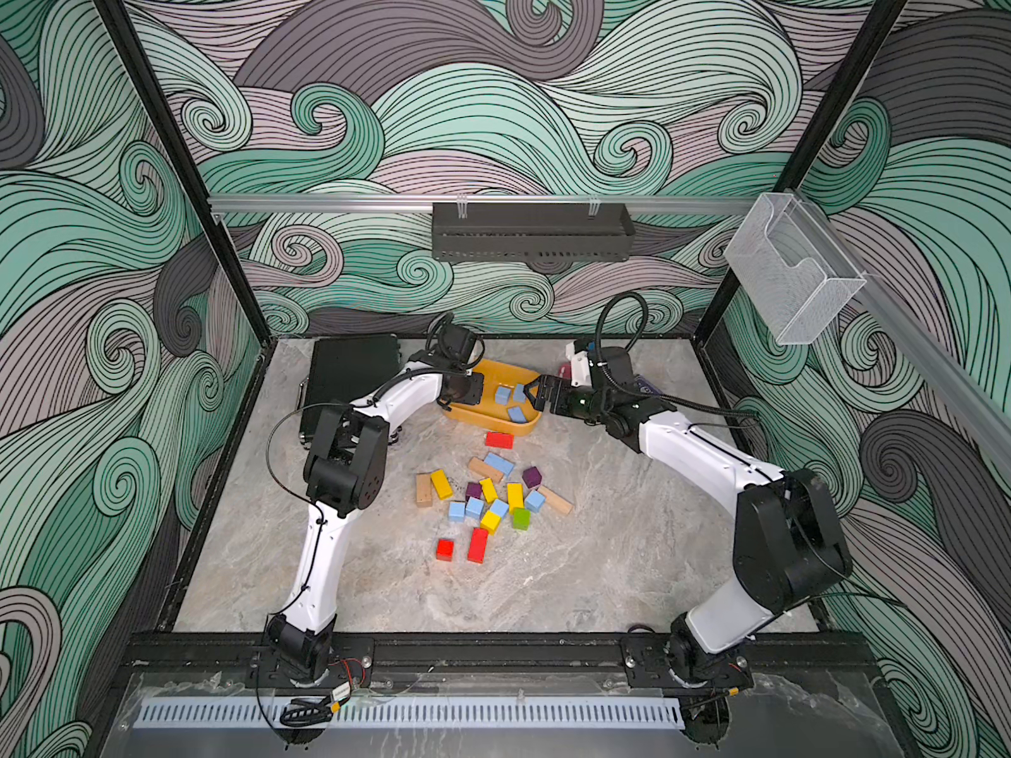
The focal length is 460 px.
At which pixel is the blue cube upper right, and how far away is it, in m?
(535, 500), 0.912 m
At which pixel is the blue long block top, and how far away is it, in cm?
(499, 462), 98.0 cm
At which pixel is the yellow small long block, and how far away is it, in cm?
(489, 491), 94.0 cm
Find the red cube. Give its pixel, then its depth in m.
(445, 548), 0.859 m
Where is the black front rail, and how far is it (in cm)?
(579, 649), 76.9 cm
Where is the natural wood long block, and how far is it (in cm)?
(556, 500), 92.8 cm
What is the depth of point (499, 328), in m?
1.254
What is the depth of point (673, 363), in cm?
118.7
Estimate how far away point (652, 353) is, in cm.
120.2
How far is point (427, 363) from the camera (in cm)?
76.1
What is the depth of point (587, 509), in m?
0.926
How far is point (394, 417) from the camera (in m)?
0.640
